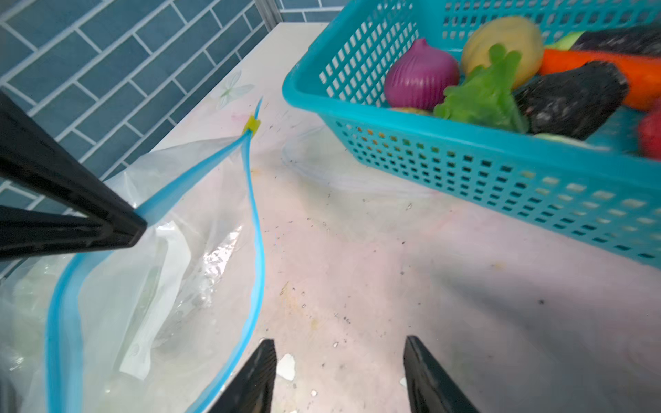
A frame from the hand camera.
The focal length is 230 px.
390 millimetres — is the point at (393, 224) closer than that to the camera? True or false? True
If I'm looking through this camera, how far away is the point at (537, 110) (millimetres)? Around 175 millimetres
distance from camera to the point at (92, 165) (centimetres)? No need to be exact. Around 44 centimetres
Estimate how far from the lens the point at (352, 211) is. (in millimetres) Around 246 millimetres
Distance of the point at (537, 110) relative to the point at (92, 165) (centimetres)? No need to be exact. Around 67 centimetres
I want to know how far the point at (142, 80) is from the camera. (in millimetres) Around 454 millimetres
